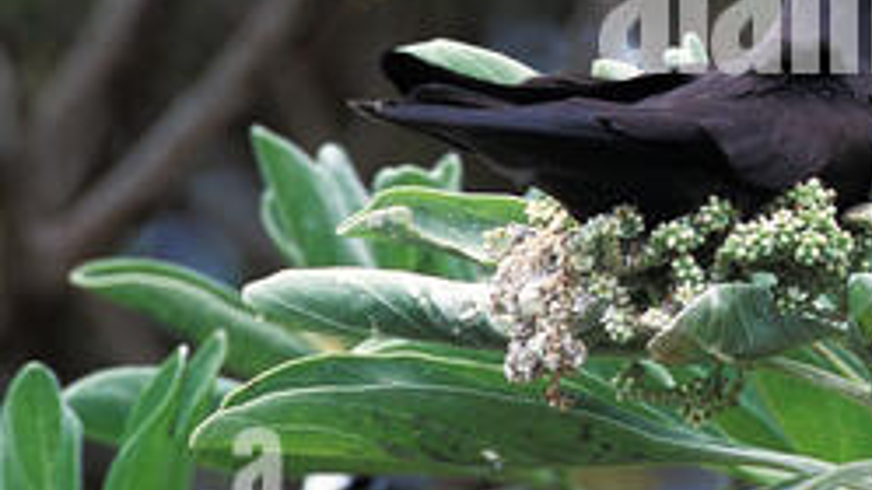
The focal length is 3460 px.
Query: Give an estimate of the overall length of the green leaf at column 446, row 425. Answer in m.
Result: 0.23 m or so.
